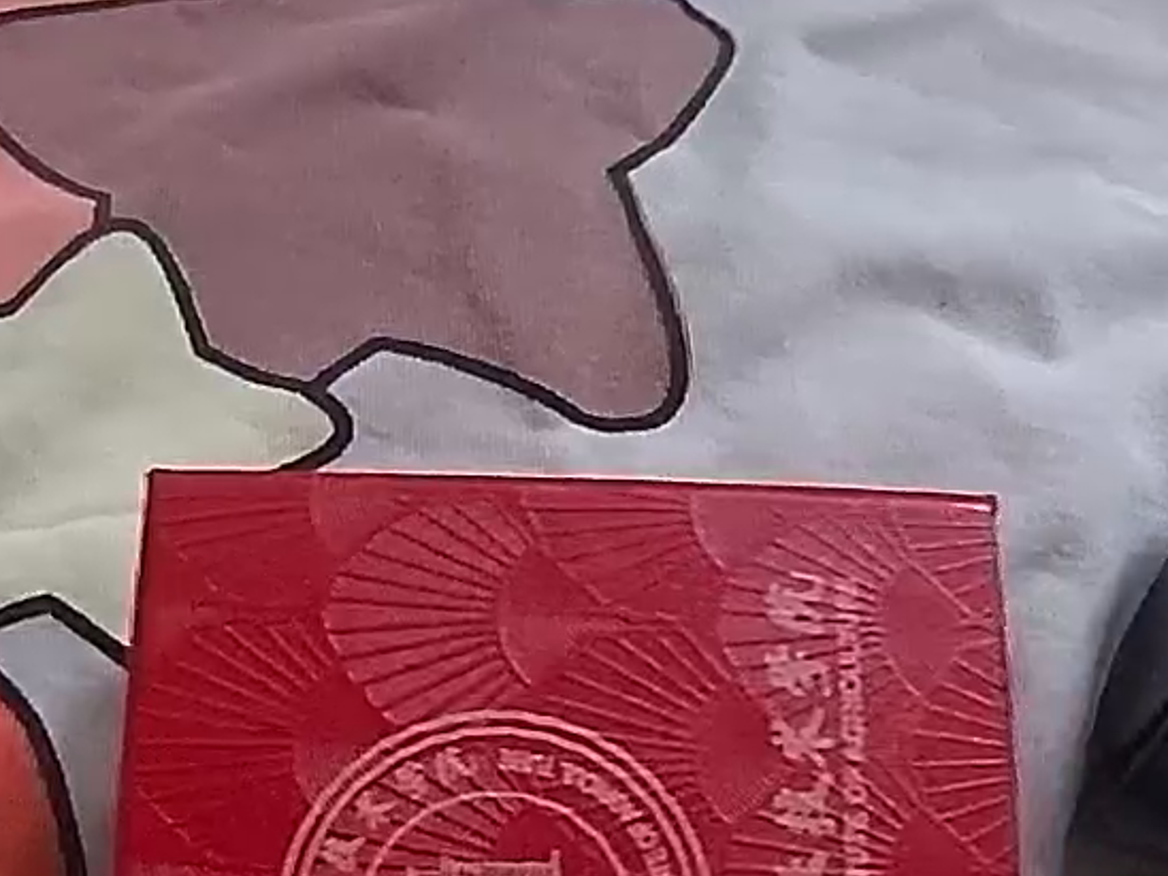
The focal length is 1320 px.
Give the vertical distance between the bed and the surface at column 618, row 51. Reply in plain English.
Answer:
Its height is 0.000m.
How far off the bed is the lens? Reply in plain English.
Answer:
It's 0.127m up.
